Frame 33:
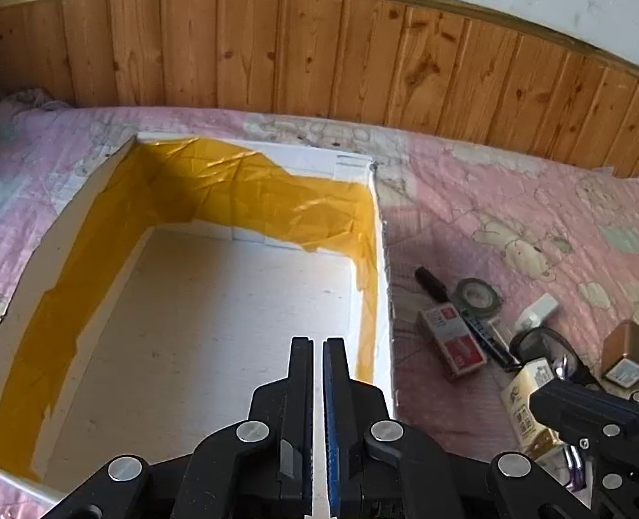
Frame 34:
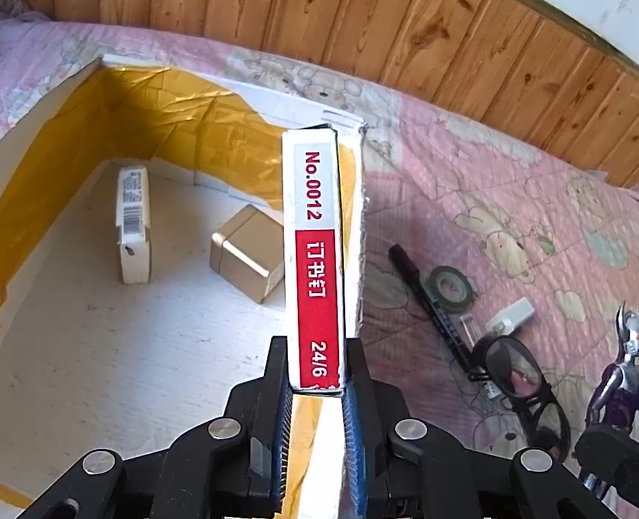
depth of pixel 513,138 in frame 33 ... 638 millimeters.
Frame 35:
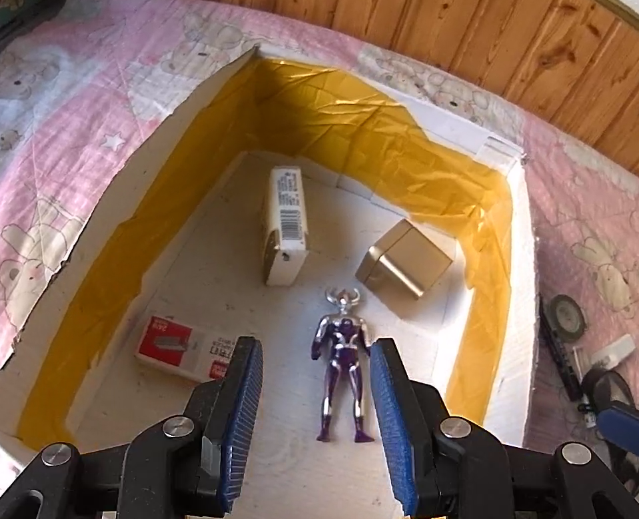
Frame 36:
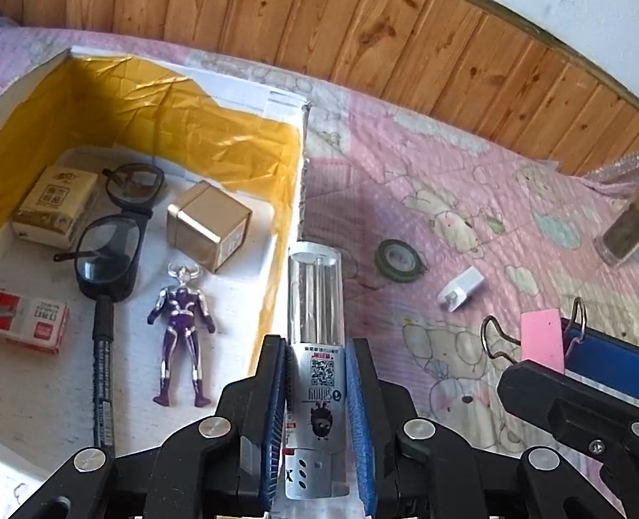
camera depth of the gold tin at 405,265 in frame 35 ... 288 millimeters.
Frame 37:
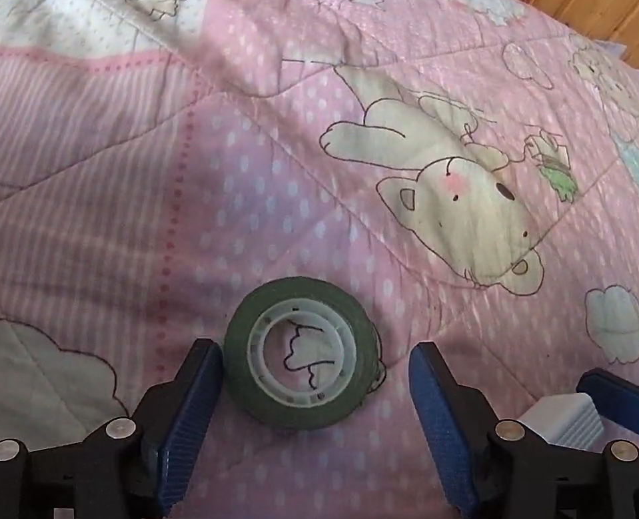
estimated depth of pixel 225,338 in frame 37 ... 120 millimeters.
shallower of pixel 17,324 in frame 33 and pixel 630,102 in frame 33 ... Pixel 17,324 in frame 33.
